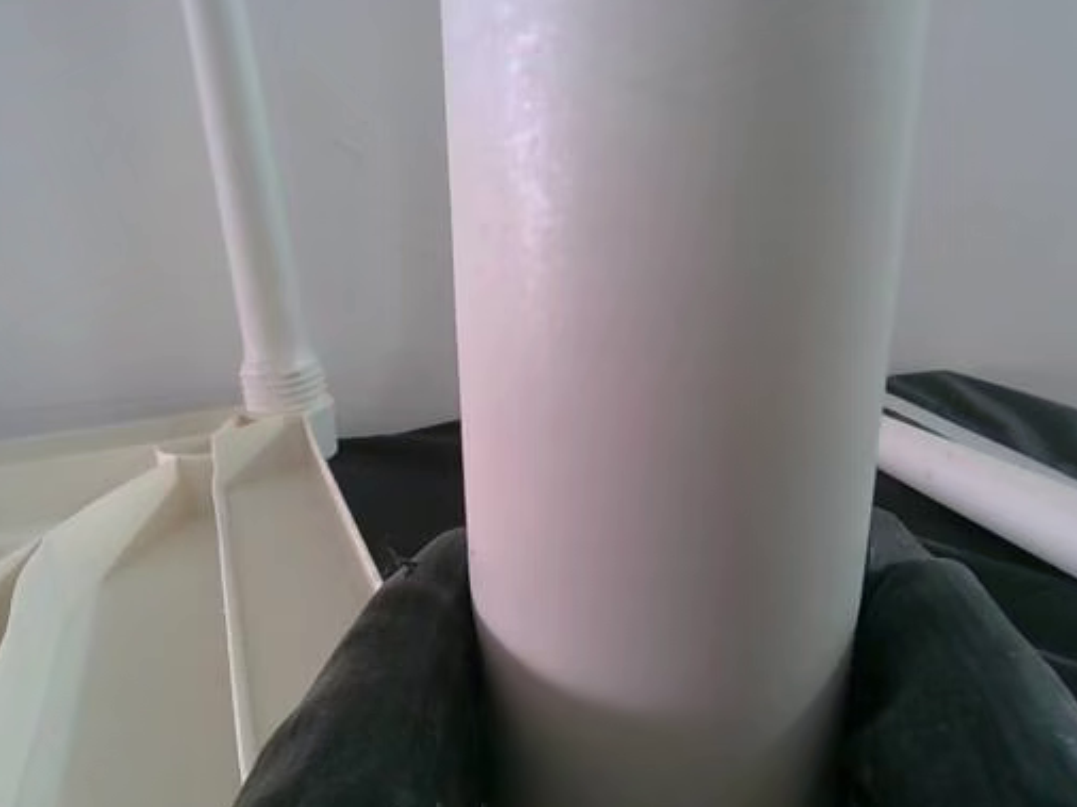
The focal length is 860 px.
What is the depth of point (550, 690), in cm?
6.9
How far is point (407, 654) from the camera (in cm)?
6.7
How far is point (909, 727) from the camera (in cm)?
6.2
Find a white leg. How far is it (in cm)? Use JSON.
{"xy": [680, 156], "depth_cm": 5.7}
